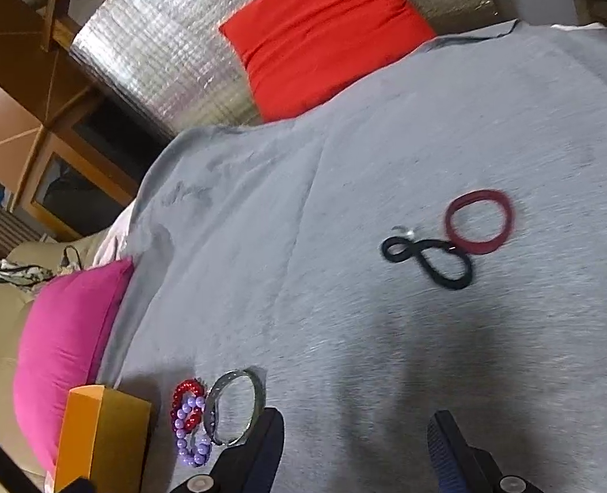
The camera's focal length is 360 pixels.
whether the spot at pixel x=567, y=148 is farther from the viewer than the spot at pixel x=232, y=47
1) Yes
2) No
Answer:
2) No
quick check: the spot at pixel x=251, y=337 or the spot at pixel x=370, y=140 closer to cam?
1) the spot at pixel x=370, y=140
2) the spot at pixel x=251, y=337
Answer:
2) the spot at pixel x=251, y=337
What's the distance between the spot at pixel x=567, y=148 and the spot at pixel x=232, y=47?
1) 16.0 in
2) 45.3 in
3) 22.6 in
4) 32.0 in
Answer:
4) 32.0 in
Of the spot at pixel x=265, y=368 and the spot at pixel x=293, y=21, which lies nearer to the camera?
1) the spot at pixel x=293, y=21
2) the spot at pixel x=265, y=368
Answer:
2) the spot at pixel x=265, y=368
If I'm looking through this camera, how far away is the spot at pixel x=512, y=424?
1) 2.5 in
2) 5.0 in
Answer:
2) 5.0 in
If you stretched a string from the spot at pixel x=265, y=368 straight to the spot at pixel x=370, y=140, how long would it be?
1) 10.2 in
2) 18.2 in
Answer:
1) 10.2 in
